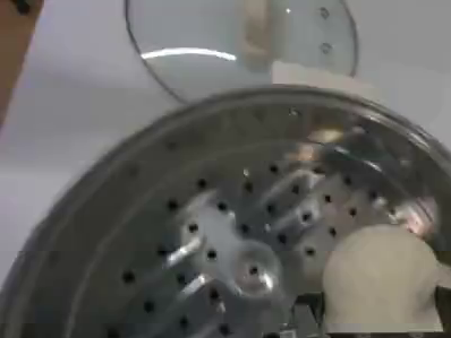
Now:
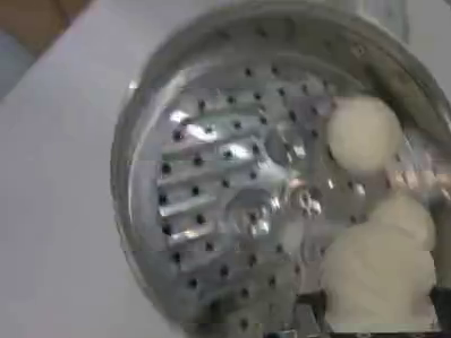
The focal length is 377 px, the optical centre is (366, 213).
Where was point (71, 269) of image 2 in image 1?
out of view
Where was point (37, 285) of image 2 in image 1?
out of view
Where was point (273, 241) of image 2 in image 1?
out of view
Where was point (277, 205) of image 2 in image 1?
out of view
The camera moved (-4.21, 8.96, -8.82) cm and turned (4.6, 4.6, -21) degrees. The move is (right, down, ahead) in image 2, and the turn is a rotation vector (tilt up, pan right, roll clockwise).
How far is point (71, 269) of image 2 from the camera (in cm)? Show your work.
In image 1: out of view, so can't triangulate
Estimated depth ~ 37.2 cm
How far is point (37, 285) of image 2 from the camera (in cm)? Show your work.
In image 1: out of view, so can't triangulate
Estimated depth ~ 35.7 cm
